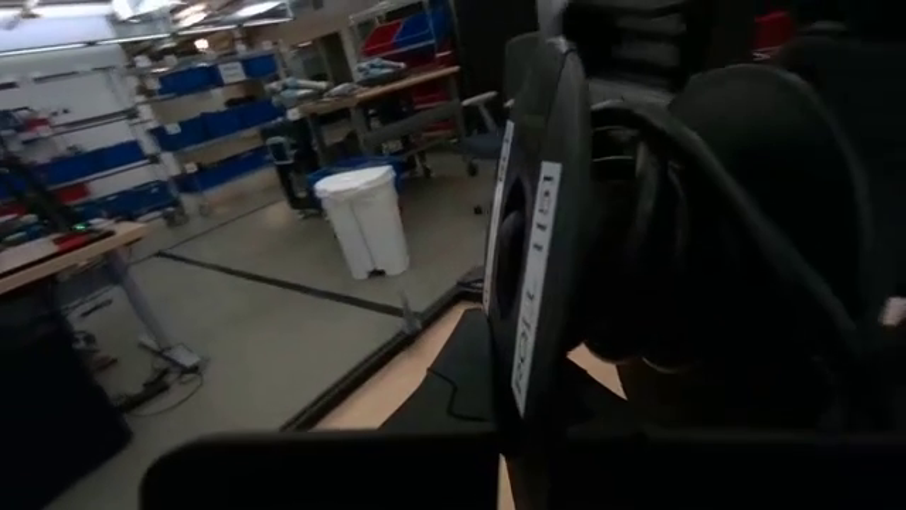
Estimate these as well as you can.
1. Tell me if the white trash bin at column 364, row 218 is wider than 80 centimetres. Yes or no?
no
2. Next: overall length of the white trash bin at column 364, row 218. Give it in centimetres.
approximately 61.7 centimetres
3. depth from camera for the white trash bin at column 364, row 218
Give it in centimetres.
approximately 259.9 centimetres
